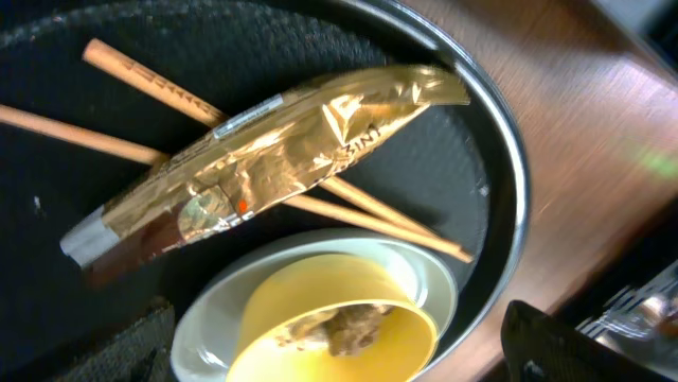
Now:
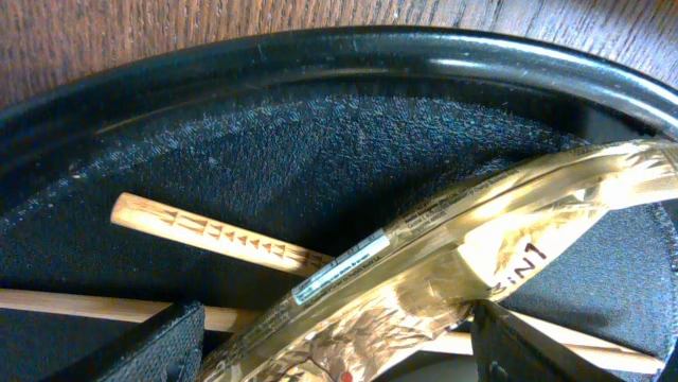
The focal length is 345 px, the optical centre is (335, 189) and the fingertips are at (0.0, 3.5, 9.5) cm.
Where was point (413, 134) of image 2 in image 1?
[307, 43]
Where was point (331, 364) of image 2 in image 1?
[232, 192]
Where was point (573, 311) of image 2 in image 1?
[413, 207]
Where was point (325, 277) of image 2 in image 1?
[237, 121]
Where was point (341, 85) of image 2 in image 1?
out of view
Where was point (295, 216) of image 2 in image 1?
[219, 88]
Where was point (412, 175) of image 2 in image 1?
[304, 73]
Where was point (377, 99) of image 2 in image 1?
[284, 12]
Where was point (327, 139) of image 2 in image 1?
[248, 34]
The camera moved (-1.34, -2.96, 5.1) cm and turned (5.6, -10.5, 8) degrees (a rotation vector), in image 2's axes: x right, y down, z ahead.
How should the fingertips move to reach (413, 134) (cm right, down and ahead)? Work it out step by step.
Match in image 1: (307, 43)
Lens distortion: small
Corrected for the turn = (307, 43) rotated by (-5.6, 10.5, -8) degrees = (353, 82)
Parallax in x = 353 - 413 = -60 px
Pixels from centre = 353 - 335 = 18 px
Depth = (focal length * move right - pixels from centre * move ahead) / parallax = (345 * (-1.34) - 18 * 5.1) / (-60) = (-462.3 - 91.8) / (-60) = -554.1 / (-60) = 9.2 cm
Right of the camera = (x - centre x) * depth / focal length = (413 - 335) * 9.2 / 345 = 2.1 cm
Down from the camera = (y - centre y) * depth / focal length = (134 - 189) * 9.2 / 345 = -1.5 cm
From the fingertips = (right, down, depth) - fingertips = (2.1, -1.5, 9.2) - (0.0, 3.5, 9.5) = (2.1, -5.0, -0.3) cm
Between the fingers? no
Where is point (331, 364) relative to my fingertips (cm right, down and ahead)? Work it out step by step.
Match in image 1: (232, 192)
Lens distortion: small
Corrected for the turn = (232, 192) rotated by (-5.6, 10.5, -8) degrees = (301, 235)
Parallax in y = 235 - 364 = -129 px
Pixels from centre = 235 - 189 = 46 px
Depth = (focal length * move down - pixels from centre * move ahead) / parallax = (345 * (-2.96) - 46 * 5.1) / (-129) = (-1021.2 - 234.6) / (-129) = -1255.8 / (-129) = 9.7 cm
Right of the camera = (x - centre x) * depth / focal length = (331 - 335) * 9.7 / 345 = -0.1 cm
Down from the camera = (y - centre y) * depth / focal length = (364 - 189) * 9.7 / 345 = 4.9 cm
From the fingertips = (right, down, depth) - fingertips = (-0.1, 4.9, 9.7) - (0.0, 3.5, 9.5) = (-0.1, 1.4, 0.2) cm
Between the fingers? maybe
